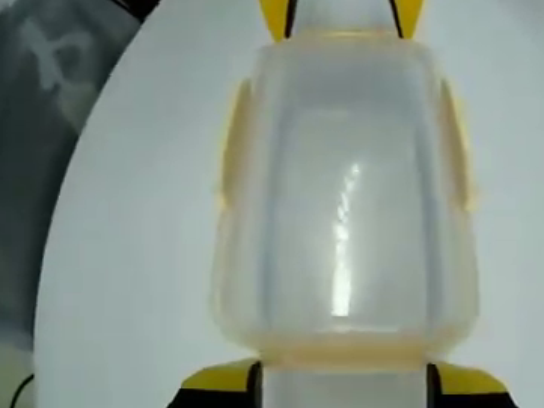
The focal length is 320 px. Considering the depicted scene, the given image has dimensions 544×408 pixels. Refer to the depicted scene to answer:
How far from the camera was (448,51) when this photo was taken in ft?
0.799

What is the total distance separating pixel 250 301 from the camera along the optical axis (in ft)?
0.584

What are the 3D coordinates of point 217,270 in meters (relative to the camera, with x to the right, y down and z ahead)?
(-0.036, 0.042, 0.204)

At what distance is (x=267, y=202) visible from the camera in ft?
0.659

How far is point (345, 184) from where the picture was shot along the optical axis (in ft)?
0.643

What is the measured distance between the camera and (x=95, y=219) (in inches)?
9.82

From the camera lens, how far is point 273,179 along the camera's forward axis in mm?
206

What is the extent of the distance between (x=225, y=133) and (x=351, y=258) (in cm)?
14.3

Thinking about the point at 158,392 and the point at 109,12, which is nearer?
the point at 158,392

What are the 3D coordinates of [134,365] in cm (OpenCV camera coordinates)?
(-10.3, 10.9, 19.1)

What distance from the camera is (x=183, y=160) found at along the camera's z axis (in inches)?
9.80

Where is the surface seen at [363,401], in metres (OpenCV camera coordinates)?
(0.048, 0.113, 0.151)

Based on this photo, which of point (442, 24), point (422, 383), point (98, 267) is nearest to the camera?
point (422, 383)

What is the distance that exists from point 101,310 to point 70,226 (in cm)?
9.2

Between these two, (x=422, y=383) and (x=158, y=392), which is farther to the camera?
(x=158, y=392)

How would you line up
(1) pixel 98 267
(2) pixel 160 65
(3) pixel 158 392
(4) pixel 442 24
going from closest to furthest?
(3) pixel 158 392 < (1) pixel 98 267 < (4) pixel 442 24 < (2) pixel 160 65

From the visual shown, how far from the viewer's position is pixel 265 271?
0.597 ft

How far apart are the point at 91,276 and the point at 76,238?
0.044m

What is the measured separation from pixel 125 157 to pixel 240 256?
0.157 meters

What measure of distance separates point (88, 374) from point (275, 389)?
155mm

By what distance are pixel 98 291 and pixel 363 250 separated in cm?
20.1

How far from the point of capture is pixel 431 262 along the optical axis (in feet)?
0.516
